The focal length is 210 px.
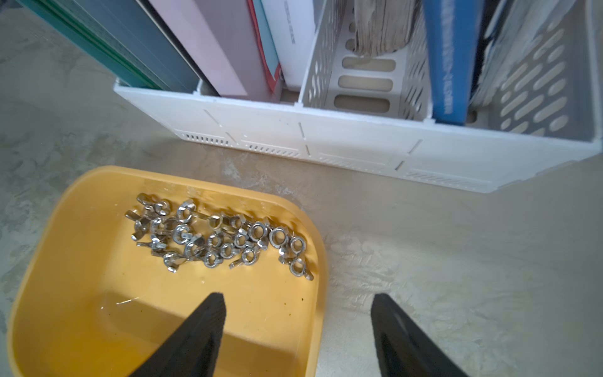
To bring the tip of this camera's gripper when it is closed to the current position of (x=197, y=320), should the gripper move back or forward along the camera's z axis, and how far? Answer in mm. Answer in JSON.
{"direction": "back", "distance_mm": 19}

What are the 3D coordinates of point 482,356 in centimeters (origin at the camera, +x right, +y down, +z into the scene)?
(14.7, 12.5, 16.8)

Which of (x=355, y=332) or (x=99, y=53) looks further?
(x=355, y=332)

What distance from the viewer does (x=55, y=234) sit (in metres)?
0.190

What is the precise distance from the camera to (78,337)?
0.652ft

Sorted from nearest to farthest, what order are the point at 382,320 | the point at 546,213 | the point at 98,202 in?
the point at 382,320 < the point at 546,213 < the point at 98,202

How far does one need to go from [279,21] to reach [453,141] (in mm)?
150

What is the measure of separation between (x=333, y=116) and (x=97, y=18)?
6.36 inches

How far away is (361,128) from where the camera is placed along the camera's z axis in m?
0.142

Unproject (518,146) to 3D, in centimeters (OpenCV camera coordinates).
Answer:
(12.8, -2.1, 12.2)

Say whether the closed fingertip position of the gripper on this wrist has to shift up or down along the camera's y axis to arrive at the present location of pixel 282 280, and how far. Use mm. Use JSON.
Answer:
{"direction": "down", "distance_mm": 34}

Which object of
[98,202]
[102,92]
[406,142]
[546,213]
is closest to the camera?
[406,142]

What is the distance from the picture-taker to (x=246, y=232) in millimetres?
209

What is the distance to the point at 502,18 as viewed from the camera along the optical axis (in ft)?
0.430

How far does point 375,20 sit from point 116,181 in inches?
11.40

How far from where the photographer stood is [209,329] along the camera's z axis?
0.083 meters

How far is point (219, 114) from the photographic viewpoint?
0.175 metres

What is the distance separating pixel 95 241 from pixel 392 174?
30.8 cm

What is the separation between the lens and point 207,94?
0.545 feet

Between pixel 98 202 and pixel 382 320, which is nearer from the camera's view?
pixel 382 320

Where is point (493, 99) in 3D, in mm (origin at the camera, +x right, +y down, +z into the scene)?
(185, -76, 199)

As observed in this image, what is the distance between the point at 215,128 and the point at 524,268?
0.294m

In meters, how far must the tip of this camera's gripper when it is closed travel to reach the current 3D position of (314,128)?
0.110

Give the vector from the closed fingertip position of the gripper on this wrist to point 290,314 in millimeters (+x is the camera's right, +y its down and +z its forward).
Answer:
(-7, 61, 103)

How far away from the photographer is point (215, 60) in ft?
0.442

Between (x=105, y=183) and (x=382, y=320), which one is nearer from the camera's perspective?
(x=382, y=320)

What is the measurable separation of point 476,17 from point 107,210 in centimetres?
31.8
